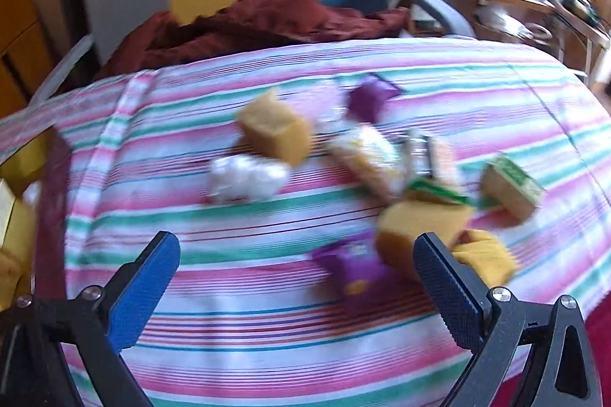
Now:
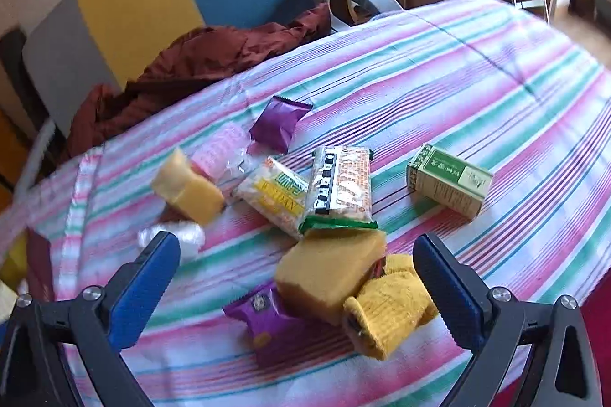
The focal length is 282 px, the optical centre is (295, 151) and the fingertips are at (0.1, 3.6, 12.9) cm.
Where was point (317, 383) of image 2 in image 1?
[388, 342]
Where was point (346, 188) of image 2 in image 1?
[443, 165]
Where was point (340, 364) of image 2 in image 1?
[413, 324]
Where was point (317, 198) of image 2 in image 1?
[423, 166]
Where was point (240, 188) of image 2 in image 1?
[333, 142]
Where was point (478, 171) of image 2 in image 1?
[536, 184]
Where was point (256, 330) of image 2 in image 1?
[352, 276]
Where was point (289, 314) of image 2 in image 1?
[388, 264]
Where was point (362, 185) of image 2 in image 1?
[452, 168]
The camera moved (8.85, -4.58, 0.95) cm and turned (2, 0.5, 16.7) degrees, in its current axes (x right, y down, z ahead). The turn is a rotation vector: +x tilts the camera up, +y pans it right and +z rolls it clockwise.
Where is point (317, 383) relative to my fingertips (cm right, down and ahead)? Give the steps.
In image 1: (388, 342)
Lens distortion: too large to triangulate
Estimated depth ≈ 14.9 cm
Right of the camera ≈ 1.6 cm
Down from the camera ≈ 16.5 cm
Offset = (right, down, depth) − fingertips = (1.6, 16.5, 14.9) − (0.1, 3.6, 12.9) = (1.5, 12.9, 2.0) cm
Is that point where the fingertips would close? no
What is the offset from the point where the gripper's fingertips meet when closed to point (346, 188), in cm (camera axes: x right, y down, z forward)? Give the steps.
In image 1: (443, 165)
Lens distortion: too large to triangulate
Estimated depth ≈ 21.1 cm
Right of the camera = (x − centre x) × depth / focal length = (346 − 295) × 21.1 / 282 = 3.8 cm
Down from the camera = (y − centre y) × depth / focal length = (188 − 151) × 21.1 / 282 = 2.8 cm
Offset = (right, down, depth) − fingertips = (3.8, 2.8, 21.1) − (0.1, 3.6, 12.9) = (3.7, -0.8, 8.2) cm
Is that point where the fingertips would close? no
